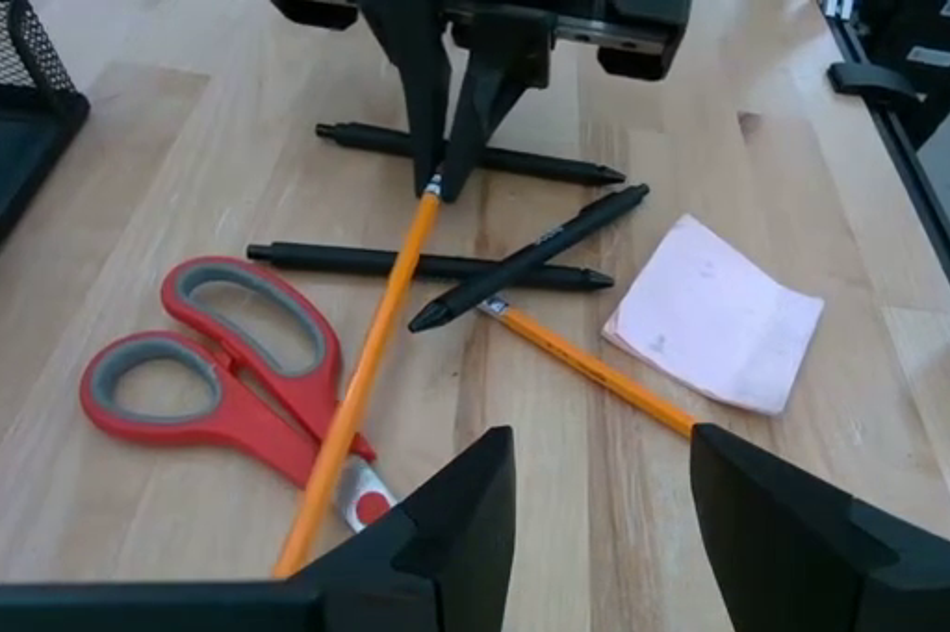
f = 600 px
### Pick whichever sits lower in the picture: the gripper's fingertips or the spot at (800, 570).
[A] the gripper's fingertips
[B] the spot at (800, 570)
B

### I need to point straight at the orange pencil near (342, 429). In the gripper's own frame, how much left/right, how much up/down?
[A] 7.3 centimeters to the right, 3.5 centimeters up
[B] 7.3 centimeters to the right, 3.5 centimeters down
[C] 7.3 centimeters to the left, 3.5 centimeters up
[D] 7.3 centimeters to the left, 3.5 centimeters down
D

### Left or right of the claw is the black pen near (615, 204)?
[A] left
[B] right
B

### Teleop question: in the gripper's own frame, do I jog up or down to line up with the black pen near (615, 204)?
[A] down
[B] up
B

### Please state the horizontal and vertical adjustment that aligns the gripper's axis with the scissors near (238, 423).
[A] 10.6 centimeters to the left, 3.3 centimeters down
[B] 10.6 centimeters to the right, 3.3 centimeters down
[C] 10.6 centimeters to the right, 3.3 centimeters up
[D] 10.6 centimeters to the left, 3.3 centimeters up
A

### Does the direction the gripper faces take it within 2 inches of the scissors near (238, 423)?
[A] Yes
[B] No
B

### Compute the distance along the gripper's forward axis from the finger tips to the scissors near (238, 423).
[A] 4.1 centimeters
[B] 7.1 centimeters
B

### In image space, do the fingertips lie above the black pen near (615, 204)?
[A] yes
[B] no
B

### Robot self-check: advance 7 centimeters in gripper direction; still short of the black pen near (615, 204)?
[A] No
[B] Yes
B

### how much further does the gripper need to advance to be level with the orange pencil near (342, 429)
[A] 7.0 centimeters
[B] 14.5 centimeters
A

